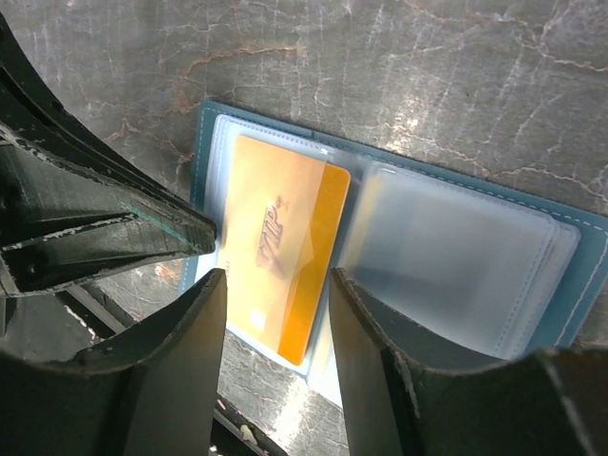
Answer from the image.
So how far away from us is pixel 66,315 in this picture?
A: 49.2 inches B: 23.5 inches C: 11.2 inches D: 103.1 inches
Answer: C
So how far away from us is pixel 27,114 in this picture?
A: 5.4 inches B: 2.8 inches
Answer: A
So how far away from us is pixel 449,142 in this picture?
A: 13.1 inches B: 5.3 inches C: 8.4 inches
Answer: B
